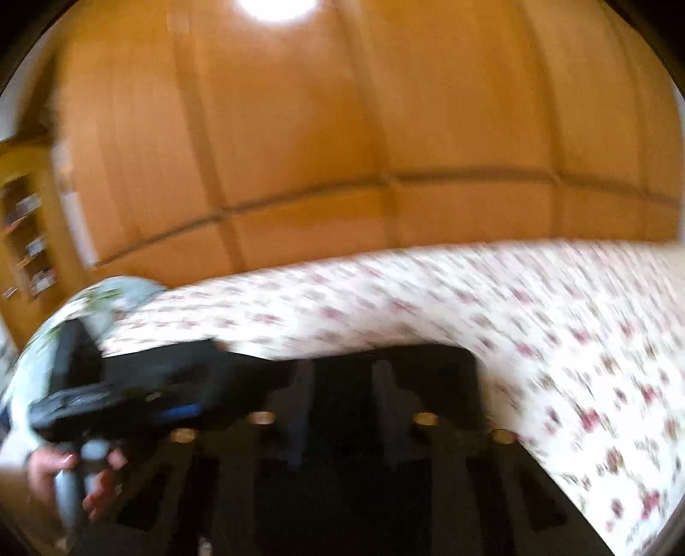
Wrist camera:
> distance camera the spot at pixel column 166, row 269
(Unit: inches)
26.5
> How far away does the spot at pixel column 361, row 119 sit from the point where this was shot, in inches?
16.1
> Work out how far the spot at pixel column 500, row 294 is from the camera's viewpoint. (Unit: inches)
12.6
